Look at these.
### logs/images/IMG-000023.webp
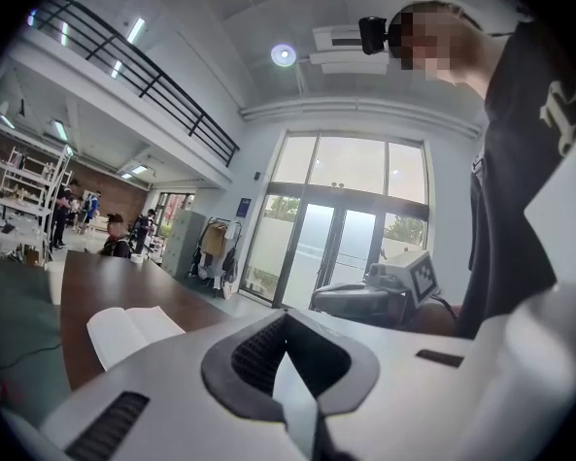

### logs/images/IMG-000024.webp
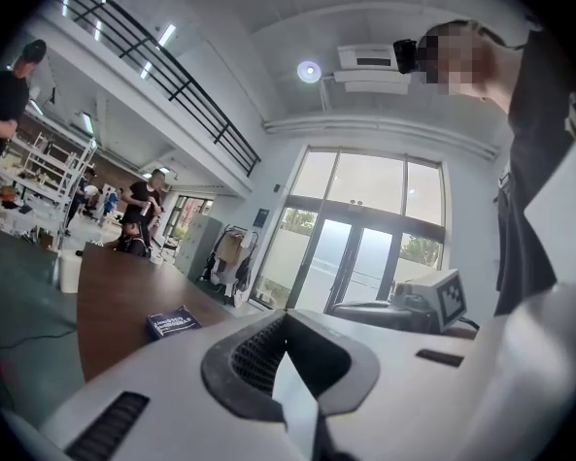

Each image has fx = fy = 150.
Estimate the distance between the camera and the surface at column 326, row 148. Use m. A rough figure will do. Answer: Looks like 3.7 m.
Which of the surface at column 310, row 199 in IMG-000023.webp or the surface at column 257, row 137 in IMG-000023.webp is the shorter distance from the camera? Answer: Should be the surface at column 310, row 199 in IMG-000023.webp.
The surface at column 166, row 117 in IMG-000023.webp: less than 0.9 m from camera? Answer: No.
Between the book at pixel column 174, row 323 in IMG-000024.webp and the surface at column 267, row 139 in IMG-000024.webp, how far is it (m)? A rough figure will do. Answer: Just about 5.0 m.
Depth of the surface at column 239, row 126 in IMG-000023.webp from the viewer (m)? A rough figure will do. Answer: It's about 3.7 m away.
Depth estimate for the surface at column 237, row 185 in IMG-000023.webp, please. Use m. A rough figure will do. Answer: Roughly 3.5 m from the viewpoint.
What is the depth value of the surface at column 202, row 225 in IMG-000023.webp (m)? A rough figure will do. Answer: It's about 3.4 m away.
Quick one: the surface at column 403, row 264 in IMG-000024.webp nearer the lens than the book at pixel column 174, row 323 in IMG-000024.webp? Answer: No.
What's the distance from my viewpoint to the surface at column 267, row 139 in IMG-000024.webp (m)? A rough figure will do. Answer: It's about 4.2 m away.
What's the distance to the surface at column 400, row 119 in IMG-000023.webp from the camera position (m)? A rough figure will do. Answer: 2.4 m or so.
